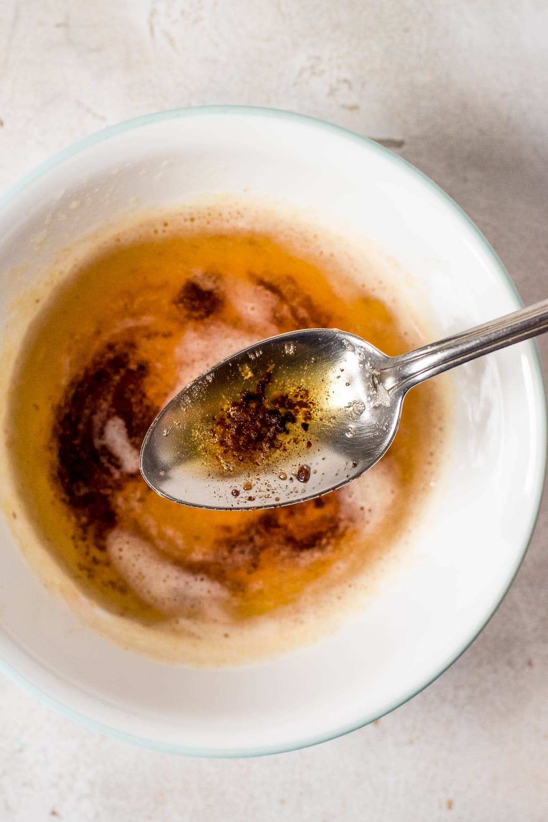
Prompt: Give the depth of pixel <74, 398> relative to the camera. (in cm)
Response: 21.3

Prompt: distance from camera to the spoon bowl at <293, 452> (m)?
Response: 0.188

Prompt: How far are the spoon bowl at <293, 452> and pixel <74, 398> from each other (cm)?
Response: 6.2

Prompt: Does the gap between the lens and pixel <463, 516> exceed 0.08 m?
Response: Yep.

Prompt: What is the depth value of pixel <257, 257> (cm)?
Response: 21.0

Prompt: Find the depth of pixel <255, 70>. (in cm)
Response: 19.8

